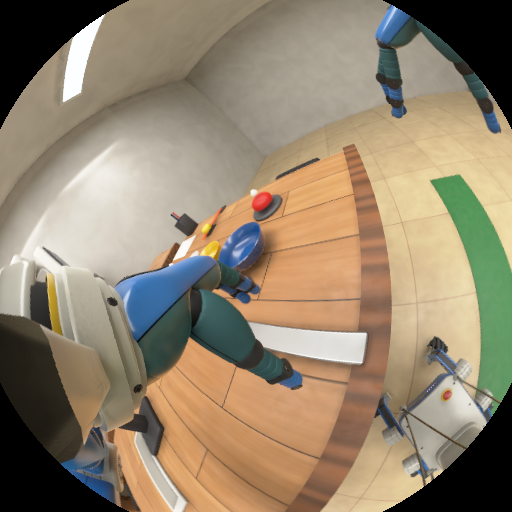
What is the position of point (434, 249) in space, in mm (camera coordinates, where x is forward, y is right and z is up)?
(654, 1108, 40)

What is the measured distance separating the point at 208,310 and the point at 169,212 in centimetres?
250.8

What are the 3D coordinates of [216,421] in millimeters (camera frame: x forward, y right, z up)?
(236, -83, -349)

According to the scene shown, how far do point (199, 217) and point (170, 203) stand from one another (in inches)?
20.40

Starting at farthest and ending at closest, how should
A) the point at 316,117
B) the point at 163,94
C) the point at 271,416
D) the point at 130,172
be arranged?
the point at 316,117 → the point at 163,94 → the point at 130,172 → the point at 271,416

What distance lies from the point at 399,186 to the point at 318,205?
1.33 m

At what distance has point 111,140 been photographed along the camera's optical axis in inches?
57.82

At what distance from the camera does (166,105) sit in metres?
2.12

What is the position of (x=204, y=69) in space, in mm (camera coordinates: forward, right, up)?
(2164, -1203, 4355)

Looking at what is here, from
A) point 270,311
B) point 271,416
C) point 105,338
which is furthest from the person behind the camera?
point 270,311

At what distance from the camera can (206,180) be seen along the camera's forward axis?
8.917ft

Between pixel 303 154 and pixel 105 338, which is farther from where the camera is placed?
pixel 303 154

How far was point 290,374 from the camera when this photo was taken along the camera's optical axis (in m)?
0.10

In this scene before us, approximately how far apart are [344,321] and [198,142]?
11.598 ft

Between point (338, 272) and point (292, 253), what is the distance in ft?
0.42

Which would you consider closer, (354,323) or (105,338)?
(105,338)

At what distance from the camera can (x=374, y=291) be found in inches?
8.39

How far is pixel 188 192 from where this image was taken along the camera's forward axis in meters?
2.44

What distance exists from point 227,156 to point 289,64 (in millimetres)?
2561

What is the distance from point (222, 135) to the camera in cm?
313.2

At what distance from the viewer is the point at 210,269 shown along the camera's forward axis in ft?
0.37

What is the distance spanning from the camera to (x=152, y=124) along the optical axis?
1.96 meters

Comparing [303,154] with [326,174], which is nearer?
[326,174]
